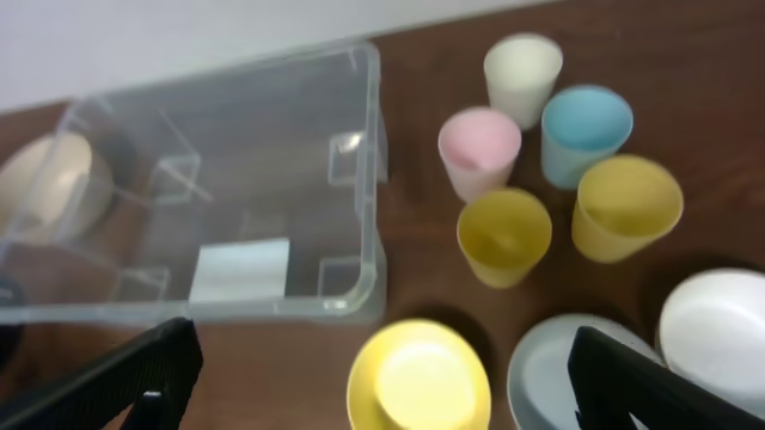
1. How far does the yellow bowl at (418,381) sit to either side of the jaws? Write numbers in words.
four centimetres right
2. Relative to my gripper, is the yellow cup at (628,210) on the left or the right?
right
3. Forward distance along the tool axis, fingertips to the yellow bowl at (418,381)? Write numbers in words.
nineteen centimetres
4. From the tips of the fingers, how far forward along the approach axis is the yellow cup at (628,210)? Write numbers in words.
twenty-five centimetres
